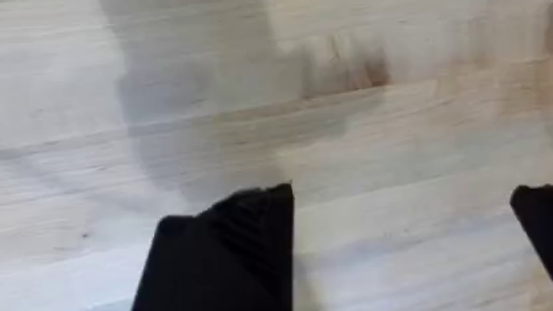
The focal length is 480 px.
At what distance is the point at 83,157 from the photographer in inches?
13.60

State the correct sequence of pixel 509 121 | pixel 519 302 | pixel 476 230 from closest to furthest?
1. pixel 509 121
2. pixel 476 230
3. pixel 519 302

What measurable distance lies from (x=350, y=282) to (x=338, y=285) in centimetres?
1.2

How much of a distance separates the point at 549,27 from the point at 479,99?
3.31 inches

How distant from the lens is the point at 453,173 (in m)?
0.43

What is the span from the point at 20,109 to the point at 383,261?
32.0 centimetres

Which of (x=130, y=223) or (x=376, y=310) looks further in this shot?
(x=376, y=310)

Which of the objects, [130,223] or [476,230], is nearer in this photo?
[130,223]

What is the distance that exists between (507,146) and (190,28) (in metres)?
0.30

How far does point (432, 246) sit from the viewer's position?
1.490 feet

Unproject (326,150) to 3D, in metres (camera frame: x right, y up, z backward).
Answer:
(0.041, 0.004, -0.391)

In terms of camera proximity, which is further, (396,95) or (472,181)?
(472,181)

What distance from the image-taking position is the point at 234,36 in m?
0.34

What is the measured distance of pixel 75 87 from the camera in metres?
0.33

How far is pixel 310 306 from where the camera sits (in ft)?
1.44

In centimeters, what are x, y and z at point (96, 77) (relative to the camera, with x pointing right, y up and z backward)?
(-12.1, 5.2, -33.0)

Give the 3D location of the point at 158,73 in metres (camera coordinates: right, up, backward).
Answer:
(-0.081, 0.056, -0.339)

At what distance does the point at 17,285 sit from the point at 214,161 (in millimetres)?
171

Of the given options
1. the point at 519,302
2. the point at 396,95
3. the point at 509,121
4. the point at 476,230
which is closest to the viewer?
the point at 396,95

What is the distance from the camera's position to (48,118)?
0.33 metres

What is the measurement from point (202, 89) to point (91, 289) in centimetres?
17.9

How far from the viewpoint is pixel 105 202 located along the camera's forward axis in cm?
36.0

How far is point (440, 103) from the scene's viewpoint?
1.323 ft
